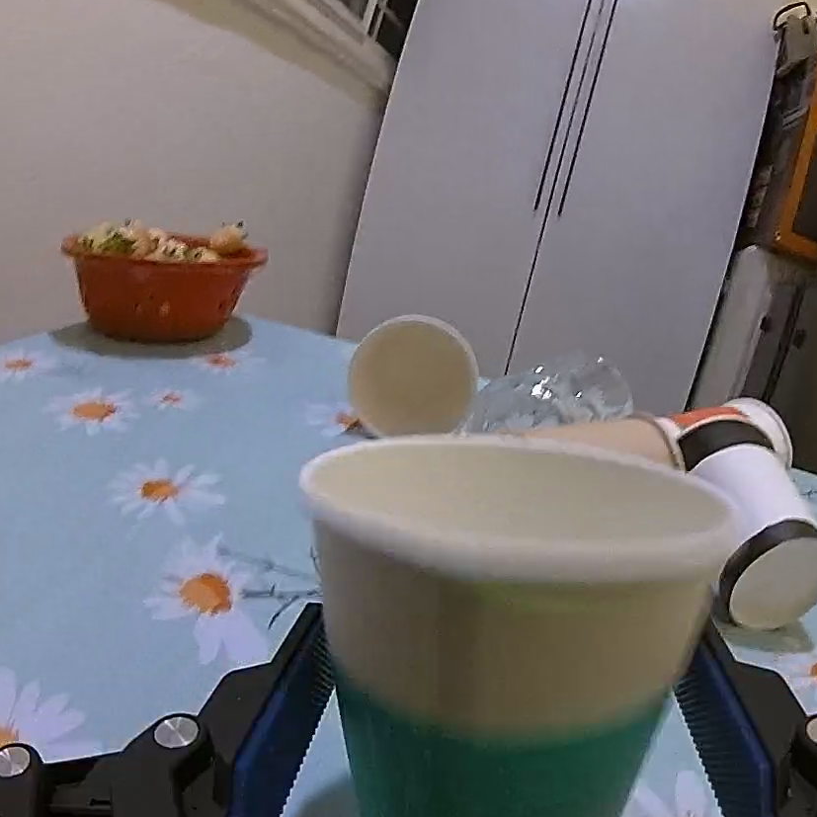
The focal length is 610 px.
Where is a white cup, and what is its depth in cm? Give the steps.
Position in the image: (414, 370)
Endpoints: (348, 378), (477, 371)
Span in the image = sqrt((477 - 348)**2 + (378 - 371)**2) = 129 px
Physical span ~ 7.4 cm
Depth = focal length * physical span / span in the image = 610 * 7.4 / 129 = 35.0 cm
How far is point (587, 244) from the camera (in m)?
1.51
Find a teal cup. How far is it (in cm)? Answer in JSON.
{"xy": [518, 593], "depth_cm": 6.7}
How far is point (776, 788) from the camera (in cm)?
6.4
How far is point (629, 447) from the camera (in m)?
0.25
